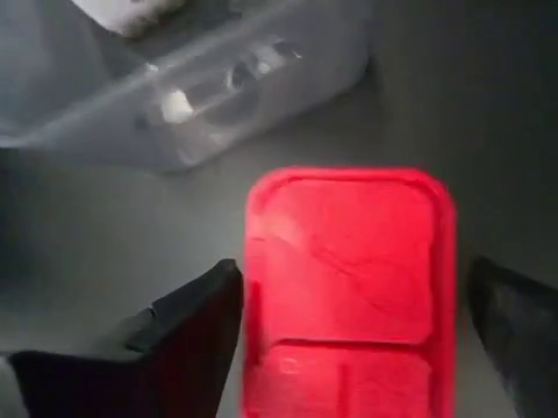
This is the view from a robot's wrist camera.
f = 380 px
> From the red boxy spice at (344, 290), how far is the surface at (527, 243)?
11.0 centimeters.
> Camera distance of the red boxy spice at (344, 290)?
8.5 centimeters.
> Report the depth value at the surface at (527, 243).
14.8 centimeters.
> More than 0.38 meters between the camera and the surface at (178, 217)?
No.
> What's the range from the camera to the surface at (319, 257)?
8.7 centimeters.
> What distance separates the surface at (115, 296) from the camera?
18.6 centimeters.
